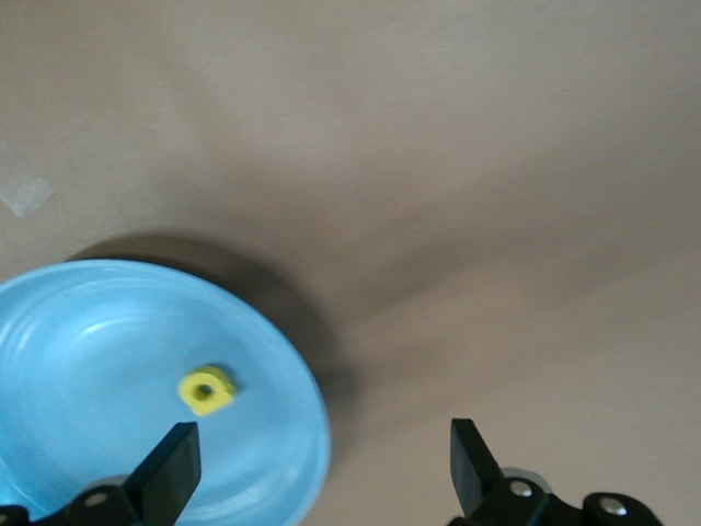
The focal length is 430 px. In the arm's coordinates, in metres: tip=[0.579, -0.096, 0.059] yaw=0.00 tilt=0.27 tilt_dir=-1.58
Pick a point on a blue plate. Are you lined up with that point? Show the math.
Blue plate: pixel (103, 336)
Where the gripper would land: (334, 339)
Error right in the picture ≈ -0.122 m
Error up in the picture ≈ 0.006 m
Picture right, in the arm's axes = (cos(yaw), sin(yaw)) = (cos(0.00), sin(0.00)) = (1.000, 0.000)
Picture up, in the arm's axes = (-sin(yaw), cos(yaw)) = (0.000, 1.000)
Move = error right · picture right + error up · picture up = -0.122 · (1.000, 0.000) + 0.006 · (0.000, 1.000) = (-0.122, 0.006) m
New position = tip + move = (0.579, -0.096) + (-0.122, 0.006) = (0.457, -0.090) m
Length of the move = √((-0.122)² + 0.006²) = 0.122 m
Lined up (within 0.02 m)? 0.122 ≥ 0.02, so no
